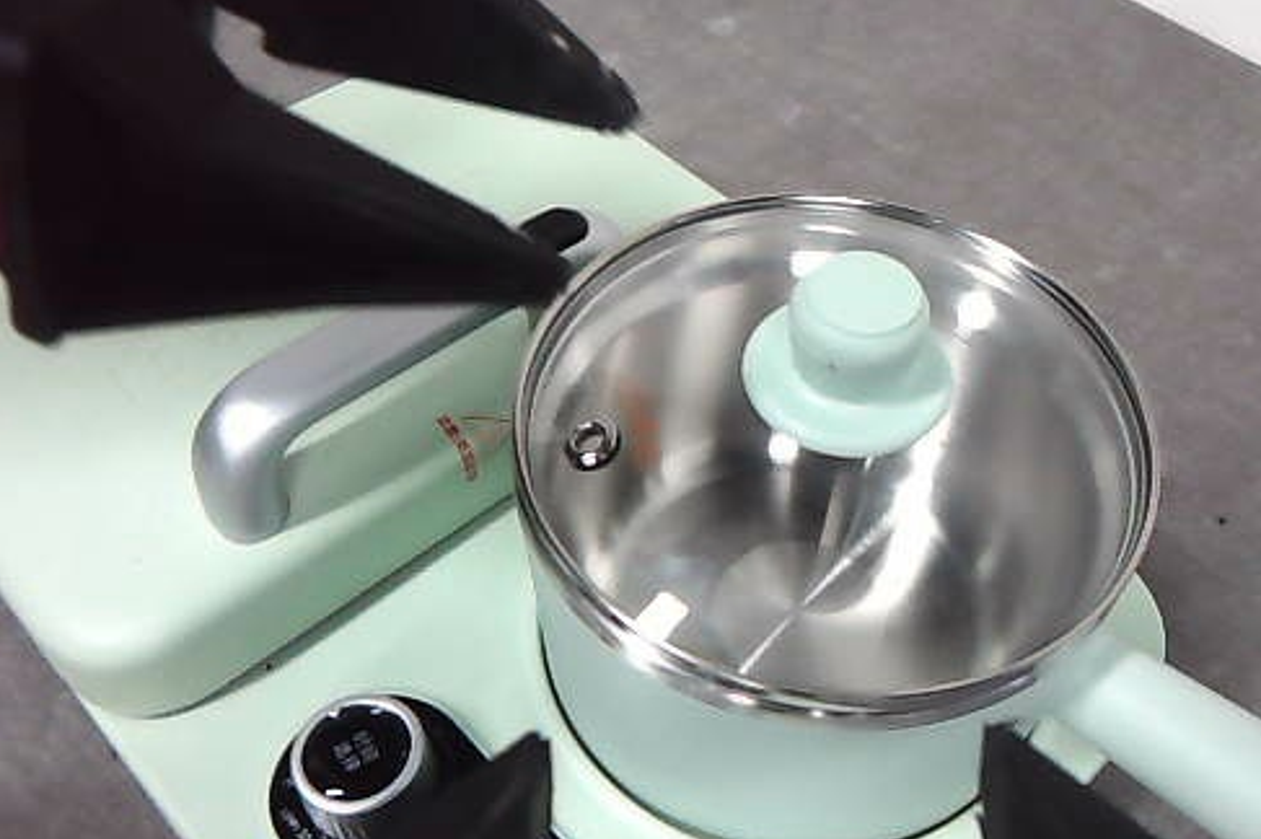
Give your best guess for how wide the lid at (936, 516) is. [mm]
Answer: 154 mm.
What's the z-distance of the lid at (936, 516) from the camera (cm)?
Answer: 34.1 cm.
